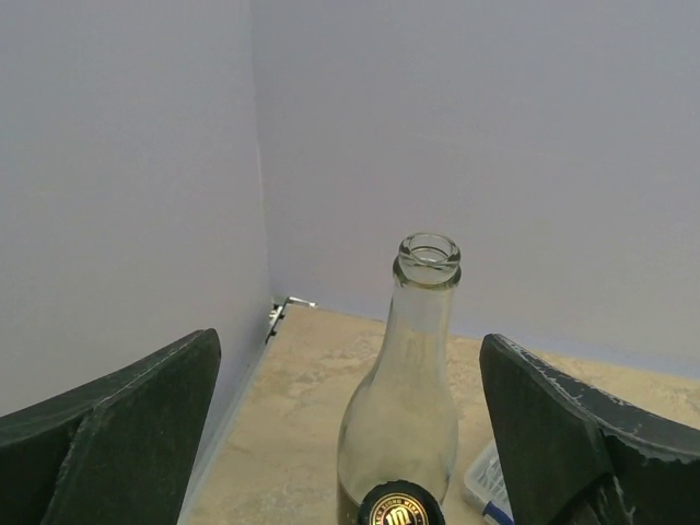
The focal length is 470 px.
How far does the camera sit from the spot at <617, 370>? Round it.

~54 centimetres

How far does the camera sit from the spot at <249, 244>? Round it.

~53 centimetres

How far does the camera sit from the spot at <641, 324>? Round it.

~52 centimetres

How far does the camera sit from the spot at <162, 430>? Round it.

~11 centimetres

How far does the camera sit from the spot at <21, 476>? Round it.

~7 centimetres

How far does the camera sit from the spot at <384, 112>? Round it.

~45 centimetres

